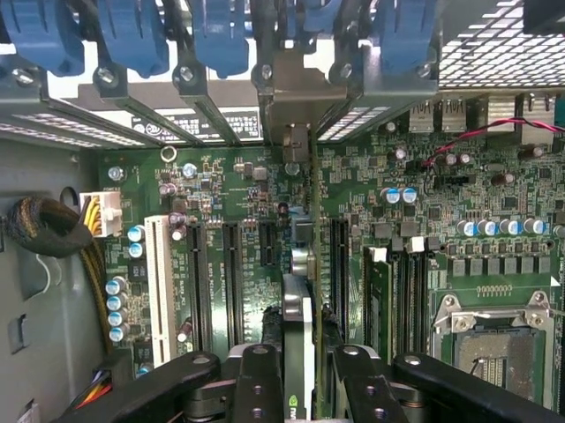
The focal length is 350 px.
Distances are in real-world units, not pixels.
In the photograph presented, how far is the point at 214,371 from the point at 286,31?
91mm

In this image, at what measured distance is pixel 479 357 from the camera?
0.211 m

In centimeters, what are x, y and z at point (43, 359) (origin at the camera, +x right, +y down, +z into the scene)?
(-10.9, 6.6, 15.7)

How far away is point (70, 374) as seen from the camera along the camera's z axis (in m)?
0.175

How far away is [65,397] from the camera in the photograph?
0.560 ft

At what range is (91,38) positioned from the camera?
83 millimetres

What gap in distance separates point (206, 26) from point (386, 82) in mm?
46

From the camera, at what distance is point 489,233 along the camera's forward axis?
0.198 metres

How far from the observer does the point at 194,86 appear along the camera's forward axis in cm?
8.9

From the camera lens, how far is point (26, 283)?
147mm

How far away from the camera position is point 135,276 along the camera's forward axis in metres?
0.197

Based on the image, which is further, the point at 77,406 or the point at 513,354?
the point at 513,354

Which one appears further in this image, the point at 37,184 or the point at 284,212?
the point at 284,212

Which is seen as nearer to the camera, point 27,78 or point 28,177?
point 27,78

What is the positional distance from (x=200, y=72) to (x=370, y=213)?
0.141 meters

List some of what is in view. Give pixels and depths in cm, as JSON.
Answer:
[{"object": "motherboard", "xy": [424, 229], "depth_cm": 20.4}, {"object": "gpu", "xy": [299, 338], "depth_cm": 13.3}]

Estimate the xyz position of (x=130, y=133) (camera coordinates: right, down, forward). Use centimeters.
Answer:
(-6.6, -3.6, 15.1)

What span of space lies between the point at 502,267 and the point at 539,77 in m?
0.108
